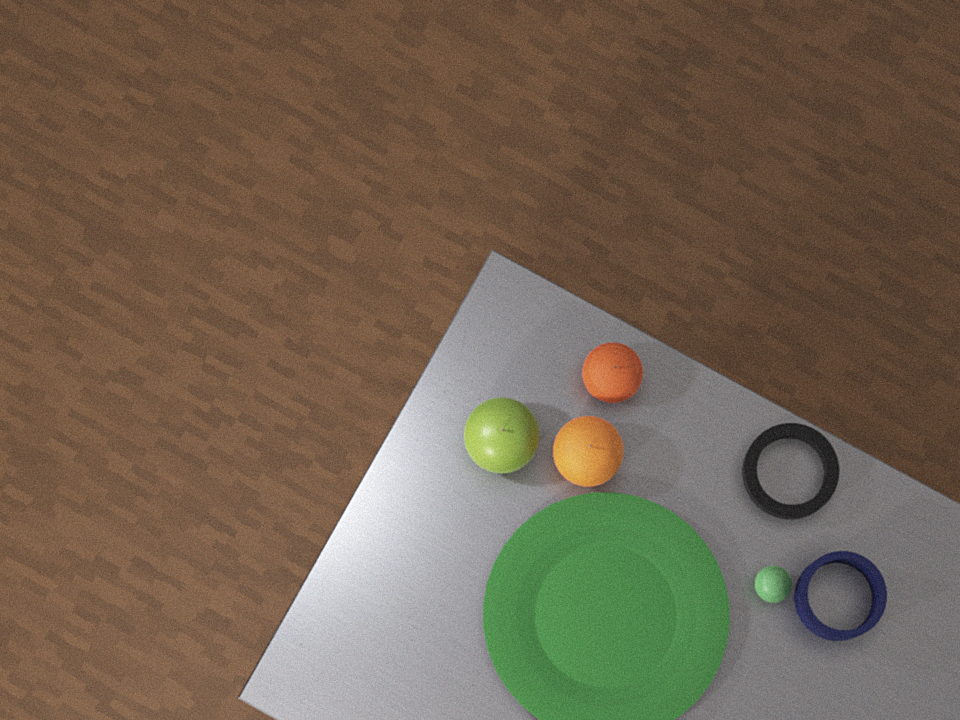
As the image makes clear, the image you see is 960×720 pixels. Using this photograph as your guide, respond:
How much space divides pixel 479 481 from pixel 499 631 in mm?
166

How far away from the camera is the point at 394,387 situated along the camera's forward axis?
3.538 m

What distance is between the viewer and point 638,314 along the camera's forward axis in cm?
355.8

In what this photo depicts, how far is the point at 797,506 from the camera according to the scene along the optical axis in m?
2.741

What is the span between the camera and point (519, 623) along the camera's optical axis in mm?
2732

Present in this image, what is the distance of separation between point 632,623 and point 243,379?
975mm

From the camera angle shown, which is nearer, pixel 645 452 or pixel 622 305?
pixel 645 452

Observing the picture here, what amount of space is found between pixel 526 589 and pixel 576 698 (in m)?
0.128

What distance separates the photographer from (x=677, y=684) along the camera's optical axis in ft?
8.922

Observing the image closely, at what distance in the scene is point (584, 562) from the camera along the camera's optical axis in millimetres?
2749

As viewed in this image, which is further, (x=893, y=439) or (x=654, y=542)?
(x=893, y=439)

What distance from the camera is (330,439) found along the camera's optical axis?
3.524 metres

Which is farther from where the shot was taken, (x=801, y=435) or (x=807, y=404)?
(x=807, y=404)

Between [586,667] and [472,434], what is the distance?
28.0cm

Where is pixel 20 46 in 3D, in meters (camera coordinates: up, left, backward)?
(0.447, 0.656, -3.620)

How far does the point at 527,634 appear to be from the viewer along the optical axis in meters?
2.732

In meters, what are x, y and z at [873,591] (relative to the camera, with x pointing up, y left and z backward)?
(-0.250, -0.424, -2.735)
